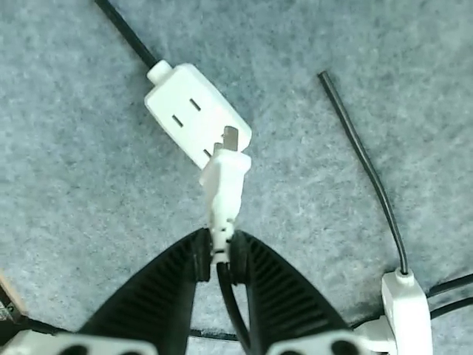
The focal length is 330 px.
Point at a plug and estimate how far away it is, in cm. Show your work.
Pixel: (191, 110)
Opposite edges: (167, 134), (217, 91)
Size in the image = √((217 − 167)² + (134 − 91)²) = 66 px
Physical size ≈ 3.1 cm
Distance = focal length × physical size / size in the image = 330 × 3.1 / 66 = 15.5 cm
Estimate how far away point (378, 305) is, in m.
0.225
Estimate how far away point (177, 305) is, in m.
0.089
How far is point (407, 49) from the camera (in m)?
0.157
